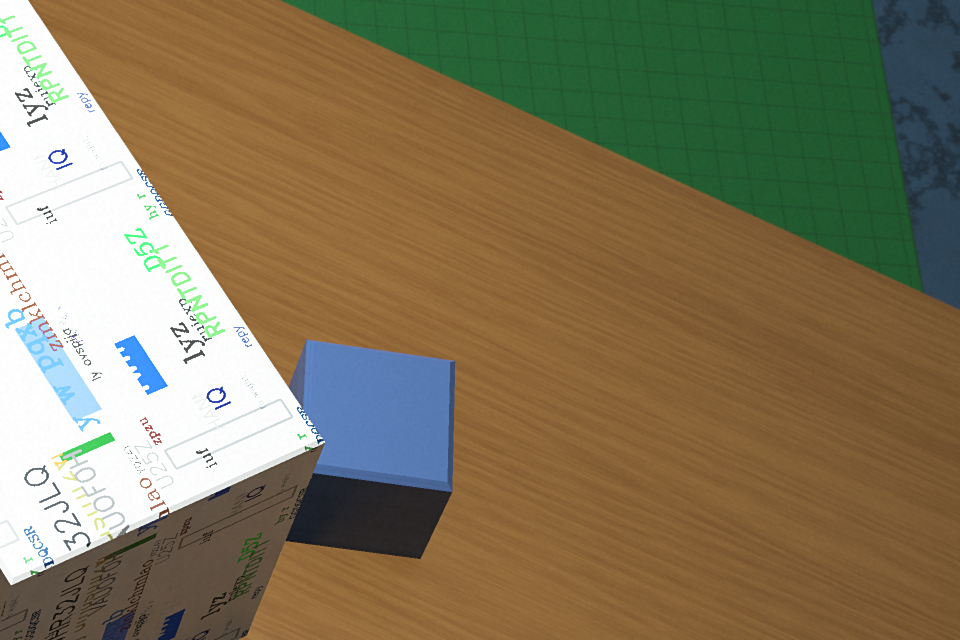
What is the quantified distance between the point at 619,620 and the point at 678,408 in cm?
5.4

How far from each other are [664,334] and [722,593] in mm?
62

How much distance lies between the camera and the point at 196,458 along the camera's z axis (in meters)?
0.634

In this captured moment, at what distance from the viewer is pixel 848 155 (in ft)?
5.303

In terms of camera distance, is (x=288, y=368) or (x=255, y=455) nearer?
(x=255, y=455)

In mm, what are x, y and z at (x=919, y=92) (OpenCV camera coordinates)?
(303, -157, 2486)

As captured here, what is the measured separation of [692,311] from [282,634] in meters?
0.124

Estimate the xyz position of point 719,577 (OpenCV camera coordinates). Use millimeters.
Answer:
(49, 53, 739)

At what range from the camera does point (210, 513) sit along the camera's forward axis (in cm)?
63.9

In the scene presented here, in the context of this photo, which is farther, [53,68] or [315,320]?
[315,320]

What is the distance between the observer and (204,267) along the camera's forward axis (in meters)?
0.656

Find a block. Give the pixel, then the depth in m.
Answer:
[375, 448], 0.700 m

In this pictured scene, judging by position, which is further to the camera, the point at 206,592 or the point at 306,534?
the point at 306,534

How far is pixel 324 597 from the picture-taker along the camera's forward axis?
28.13 inches

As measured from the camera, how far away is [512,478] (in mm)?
740

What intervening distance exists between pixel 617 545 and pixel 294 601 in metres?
0.070

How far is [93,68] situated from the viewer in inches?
30.30

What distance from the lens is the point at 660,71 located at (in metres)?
1.616
